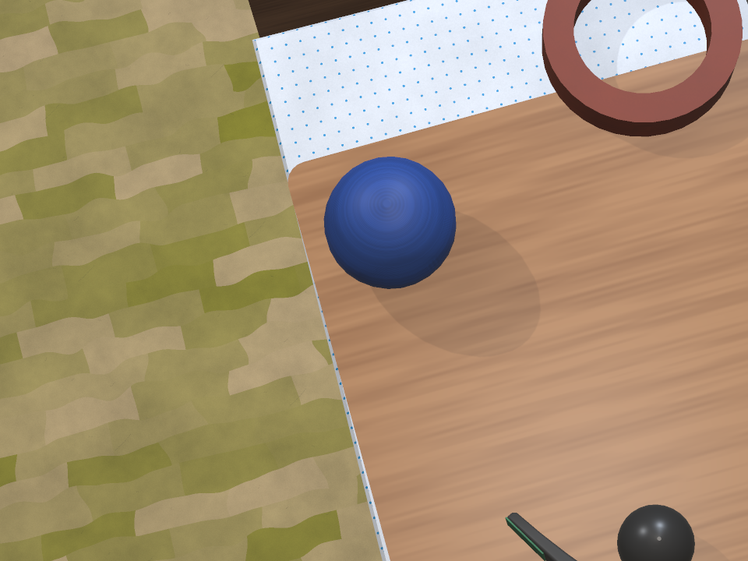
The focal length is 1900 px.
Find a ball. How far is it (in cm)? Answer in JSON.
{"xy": [655, 535], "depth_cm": 96.5}
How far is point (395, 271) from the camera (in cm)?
99.5
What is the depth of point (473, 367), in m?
1.033
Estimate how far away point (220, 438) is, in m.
1.921
